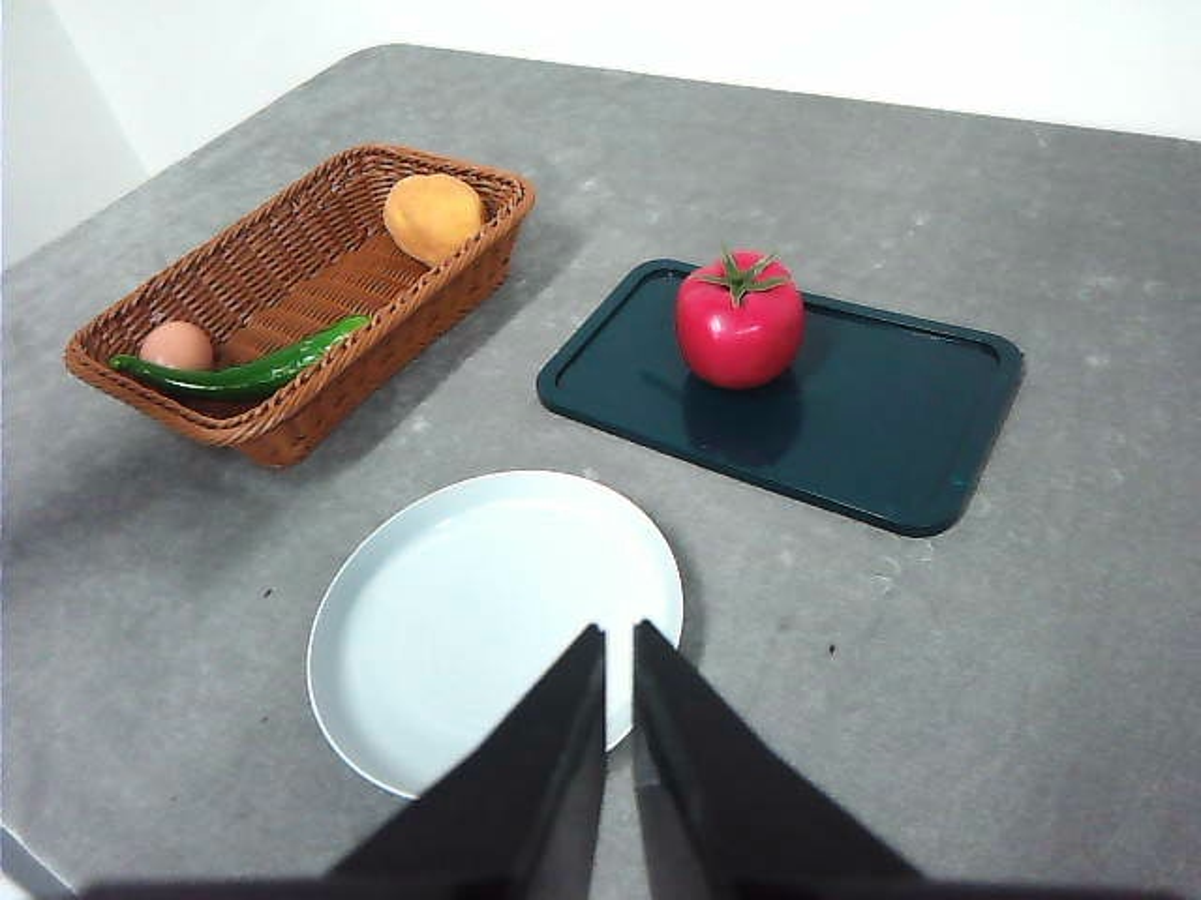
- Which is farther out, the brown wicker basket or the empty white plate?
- The brown wicker basket
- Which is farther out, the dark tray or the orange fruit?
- The orange fruit
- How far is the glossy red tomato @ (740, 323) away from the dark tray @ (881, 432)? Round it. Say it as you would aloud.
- Ten centimetres
